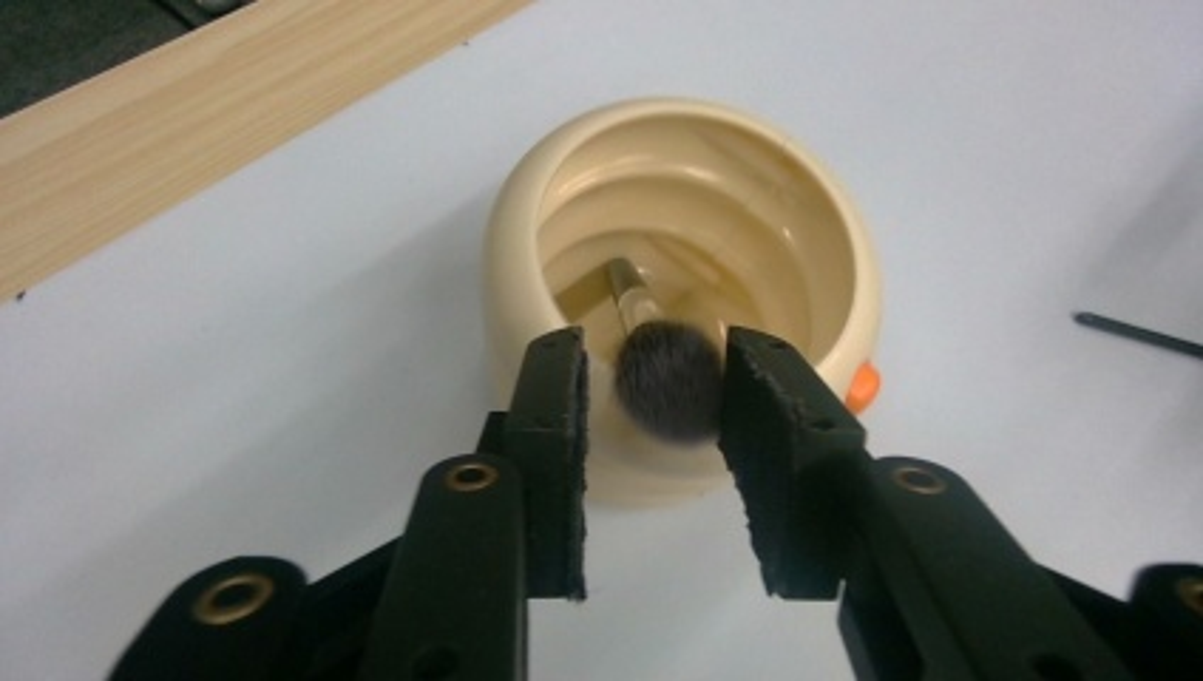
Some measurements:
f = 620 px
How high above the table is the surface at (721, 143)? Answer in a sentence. Its height is 9.0 centimeters.
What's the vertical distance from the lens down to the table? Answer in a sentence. It's 22.2 centimeters up.
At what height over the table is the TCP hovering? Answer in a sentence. I'd estimate 11.5 centimeters.
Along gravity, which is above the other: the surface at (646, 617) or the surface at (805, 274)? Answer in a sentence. The surface at (805, 274) is higher.
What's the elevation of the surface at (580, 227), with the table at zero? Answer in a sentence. Its height is 5.6 centimeters.
